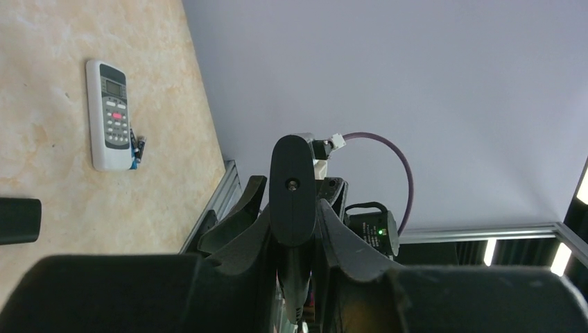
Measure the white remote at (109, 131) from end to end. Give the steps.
Actual size ≈ 13.2 cm
Opposite edges: (105, 63), (112, 170)
Size in the image = √((112 - 105)² + (170 - 63)²) = 107 px
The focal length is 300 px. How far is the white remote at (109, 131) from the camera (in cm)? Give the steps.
Depth = focal length × actual size / size in the image = 300 × 13.2 / 107 = 37.0 cm
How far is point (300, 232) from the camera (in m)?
0.088
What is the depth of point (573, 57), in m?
0.660
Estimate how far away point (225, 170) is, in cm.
80.7
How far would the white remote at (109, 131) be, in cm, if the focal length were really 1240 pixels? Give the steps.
Depth = focal length × actual size / size in the image = 1240 × 13.2 / 107 = 153.0 cm
